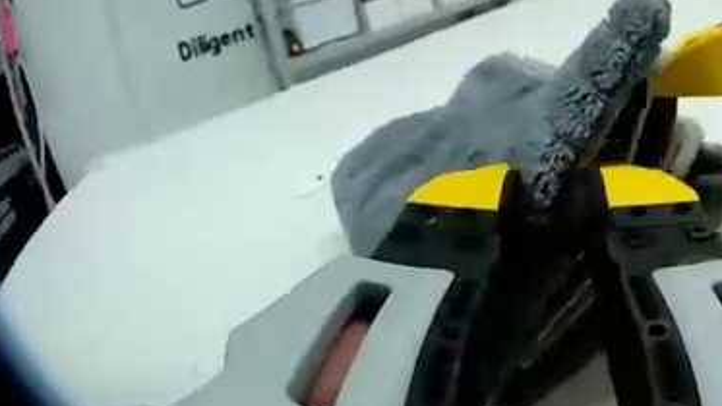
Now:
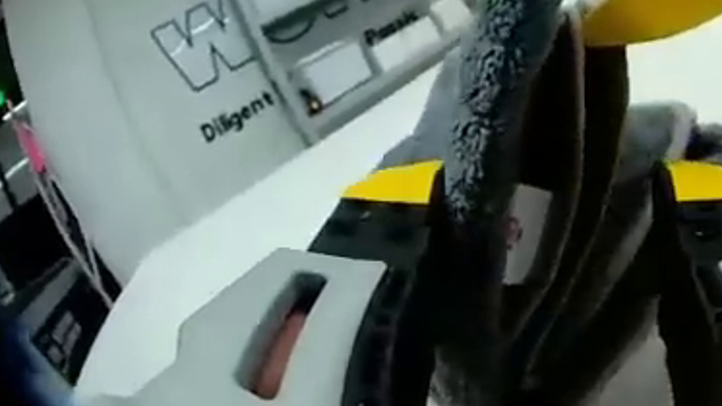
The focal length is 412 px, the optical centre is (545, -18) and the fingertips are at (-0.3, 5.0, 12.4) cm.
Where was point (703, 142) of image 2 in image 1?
[707, 160]
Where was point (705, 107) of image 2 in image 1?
[711, 128]
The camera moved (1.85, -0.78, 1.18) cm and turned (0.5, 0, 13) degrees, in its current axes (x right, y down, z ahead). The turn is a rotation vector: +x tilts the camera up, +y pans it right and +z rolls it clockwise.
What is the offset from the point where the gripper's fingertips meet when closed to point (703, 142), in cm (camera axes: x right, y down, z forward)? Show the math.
In image 1: (707, 160)
Lens distortion: too large to triangulate
Estimated depth ≈ 16.8 cm
Right of the camera ≈ 7.2 cm
Down from the camera ≈ 7.3 cm
Offset = (right, down, depth) − fingertips = (7.2, 7.3, 16.8) − (-0.3, 5.0, 12.4) = (7.5, 2.3, 4.4) cm
Would closing now pinch that exact spot? no
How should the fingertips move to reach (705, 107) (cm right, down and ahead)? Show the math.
In image 1: (711, 128)
Lens distortion: too large to triangulate
Estimated depth ≈ 23.8 cm
Right of the camera ≈ 10.1 cm
Down from the camera ≈ 7.9 cm
Offset = (right, down, depth) − fingertips = (10.1, 7.9, 23.8) − (-0.3, 5.0, 12.4) = (10.4, 2.9, 11.4) cm
Would closing now pinch that exact spot? no
